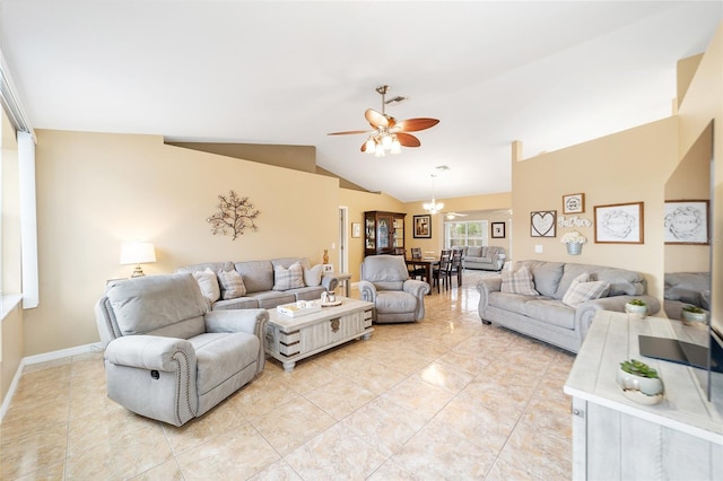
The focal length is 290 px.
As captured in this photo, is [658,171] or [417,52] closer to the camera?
[417,52]

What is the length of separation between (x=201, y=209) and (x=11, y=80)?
219cm

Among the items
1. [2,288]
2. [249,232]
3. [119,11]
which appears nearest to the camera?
[119,11]

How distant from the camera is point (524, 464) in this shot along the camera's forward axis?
1.62 m

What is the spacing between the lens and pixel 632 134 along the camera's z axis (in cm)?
339

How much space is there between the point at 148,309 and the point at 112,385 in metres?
0.55

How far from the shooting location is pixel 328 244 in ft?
19.2

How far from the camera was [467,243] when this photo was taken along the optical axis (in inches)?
459

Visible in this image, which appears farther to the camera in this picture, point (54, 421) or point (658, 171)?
point (658, 171)

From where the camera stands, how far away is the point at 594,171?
3.75 metres

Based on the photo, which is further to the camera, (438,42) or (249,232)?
(249,232)

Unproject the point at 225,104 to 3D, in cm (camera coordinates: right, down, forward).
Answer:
(-153, -153, 321)

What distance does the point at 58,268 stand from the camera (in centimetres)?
316

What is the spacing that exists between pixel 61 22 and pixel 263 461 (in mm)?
2954

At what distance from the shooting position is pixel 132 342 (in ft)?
6.39

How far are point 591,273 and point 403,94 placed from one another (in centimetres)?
314

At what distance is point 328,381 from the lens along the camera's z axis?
101 inches

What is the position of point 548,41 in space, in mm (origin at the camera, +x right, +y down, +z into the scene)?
(1649, -1759, 2523)

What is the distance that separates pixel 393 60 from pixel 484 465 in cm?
312

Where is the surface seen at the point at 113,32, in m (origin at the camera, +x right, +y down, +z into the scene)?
(-1.67, -1.40, 1.92)

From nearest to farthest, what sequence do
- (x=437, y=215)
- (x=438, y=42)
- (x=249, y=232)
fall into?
(x=438, y=42)
(x=249, y=232)
(x=437, y=215)

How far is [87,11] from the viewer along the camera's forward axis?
174 centimetres

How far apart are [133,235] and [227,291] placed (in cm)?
132
